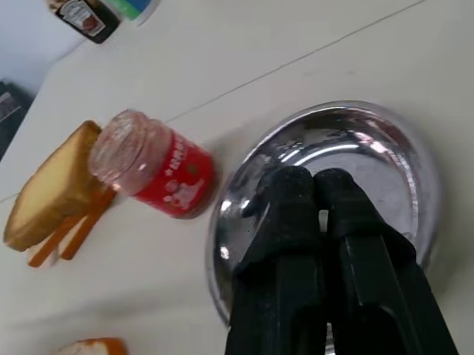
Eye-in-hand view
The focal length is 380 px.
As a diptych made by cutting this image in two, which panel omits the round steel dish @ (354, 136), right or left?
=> Left.
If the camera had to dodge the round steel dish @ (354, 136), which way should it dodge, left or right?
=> Left.
